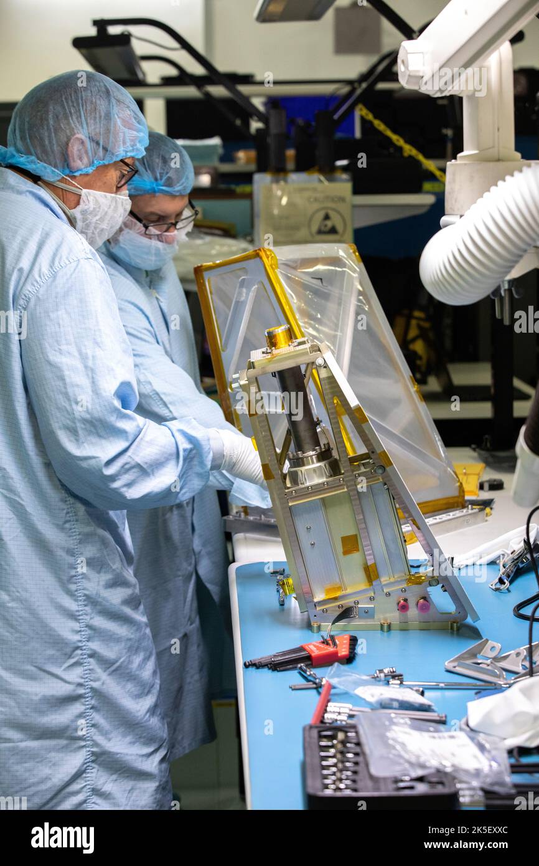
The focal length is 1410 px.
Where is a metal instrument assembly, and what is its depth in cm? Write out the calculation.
Location: (343, 499)
Edges: (267, 331), (403, 627)
Size in the image = √((403 - 267)² + (627 - 331)²) = 326 px
Real size ≈ 49.0 cm
Depth = focal length · real size / size in the image = 1410 · 49.0 / 326 = 211.9 cm
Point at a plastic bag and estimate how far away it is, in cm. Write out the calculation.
Location: (434, 751)
Edges: (359, 734), (510, 770)
Size in the image = √((510 - 359)² + (770 - 734)²) = 155 px
Real size ≈ 19.0 cm
Depth = focal length · real size / size in the image = 1410 · 19.0 / 155 = 172.8 cm
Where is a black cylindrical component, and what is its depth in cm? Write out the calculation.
Location: (304, 412)
Edges: (289, 367), (309, 450)
Size in the image = √((309 - 289)² + (450 - 367)²) = 85 px
Real size ≈ 13.1 cm
Depth = focal length · real size / size in the image = 1410 · 13.1 / 85 = 217.3 cm
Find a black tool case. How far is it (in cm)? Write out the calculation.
Location: (361, 777)
Edges: (304, 757), (457, 807)
Size in the image = √((457 - 304)² + (807 - 757)²) = 161 px
Real size ≈ 19.0 cm
Depth = focal length · real size / size in the image = 1410 · 19.0 / 161 = 166.4 cm
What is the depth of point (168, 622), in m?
2.695
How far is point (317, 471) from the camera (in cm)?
213.3
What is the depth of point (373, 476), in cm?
210.8
